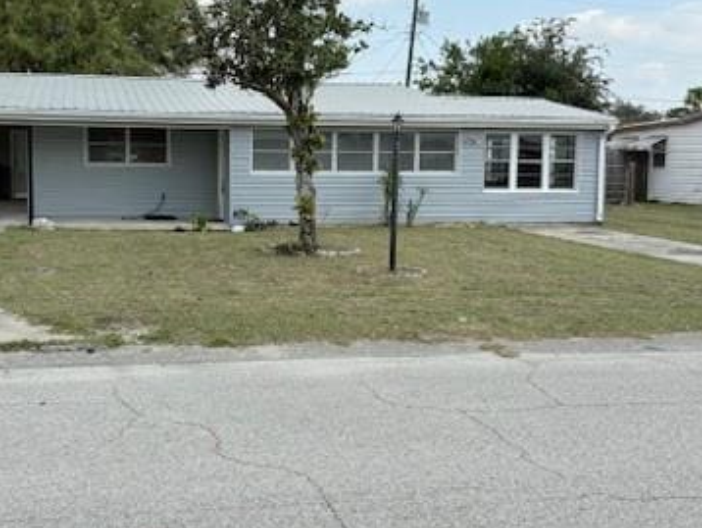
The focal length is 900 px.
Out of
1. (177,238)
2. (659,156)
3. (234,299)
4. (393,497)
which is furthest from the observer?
(659,156)

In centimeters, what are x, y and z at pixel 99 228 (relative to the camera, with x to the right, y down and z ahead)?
(-467, -65, 1642)

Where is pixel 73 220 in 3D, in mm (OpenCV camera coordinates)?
(-5596, -869, 17817)

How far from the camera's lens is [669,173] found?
29.4 meters

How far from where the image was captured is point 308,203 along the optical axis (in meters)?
12.9

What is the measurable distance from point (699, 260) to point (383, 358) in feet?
28.2

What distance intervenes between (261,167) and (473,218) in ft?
15.7

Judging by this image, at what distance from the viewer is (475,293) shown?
9902 millimetres

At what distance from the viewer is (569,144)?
20382mm

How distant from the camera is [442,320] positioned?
8.26 metres

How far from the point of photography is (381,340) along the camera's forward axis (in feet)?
24.2

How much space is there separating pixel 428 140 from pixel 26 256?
391 inches

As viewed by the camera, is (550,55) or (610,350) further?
(550,55)

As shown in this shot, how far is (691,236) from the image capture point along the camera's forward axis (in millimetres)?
17958

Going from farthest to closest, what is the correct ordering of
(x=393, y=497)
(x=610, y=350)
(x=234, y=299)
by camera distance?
1. (x=234, y=299)
2. (x=610, y=350)
3. (x=393, y=497)

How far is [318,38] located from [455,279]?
3.86 meters

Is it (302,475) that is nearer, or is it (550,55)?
(302,475)

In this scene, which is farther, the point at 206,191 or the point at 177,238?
the point at 206,191

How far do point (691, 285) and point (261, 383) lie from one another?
680cm

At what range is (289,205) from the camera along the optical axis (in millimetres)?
18326

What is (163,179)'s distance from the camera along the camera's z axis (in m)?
19.1

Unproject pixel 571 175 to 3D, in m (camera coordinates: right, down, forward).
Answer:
(4.84, -1.96, 20.50)

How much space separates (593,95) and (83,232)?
2297 cm
